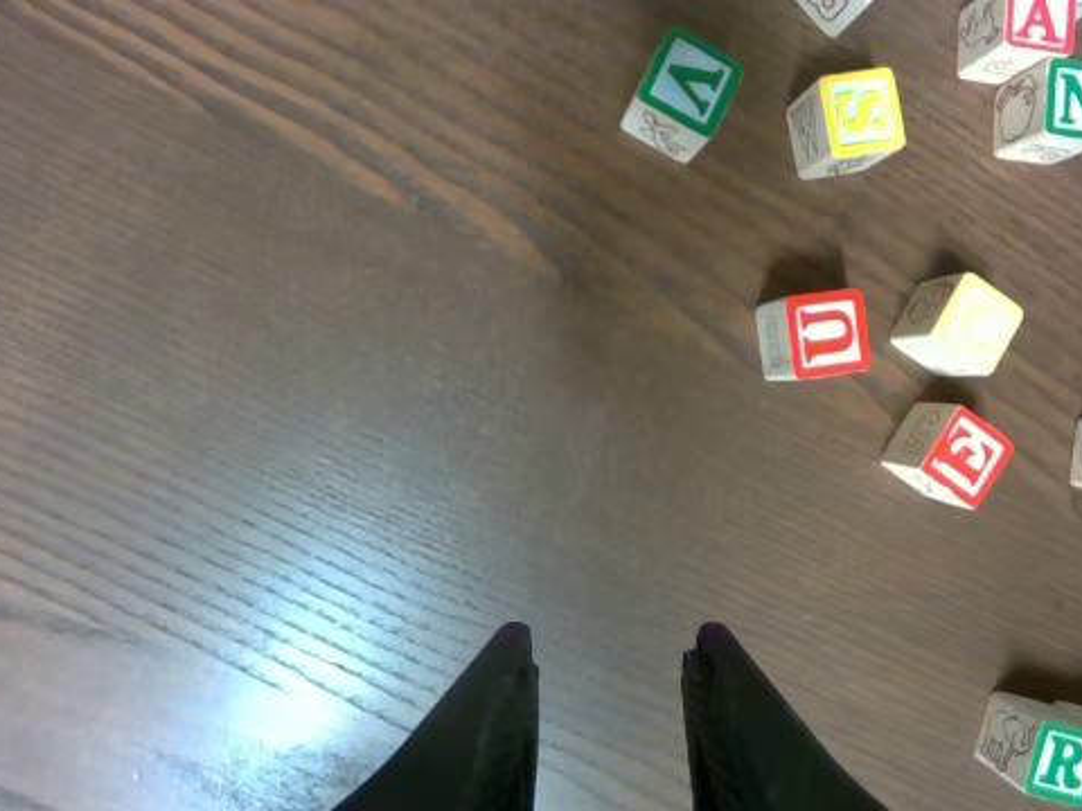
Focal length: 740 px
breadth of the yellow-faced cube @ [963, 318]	0.04 m.
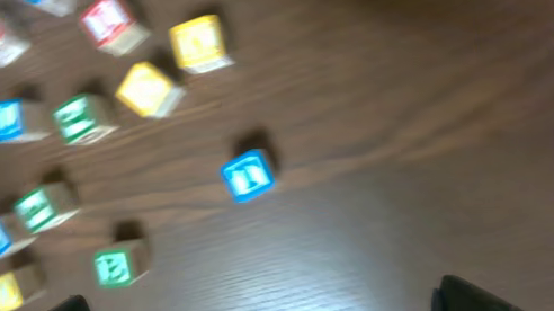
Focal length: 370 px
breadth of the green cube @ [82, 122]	0.04 m.
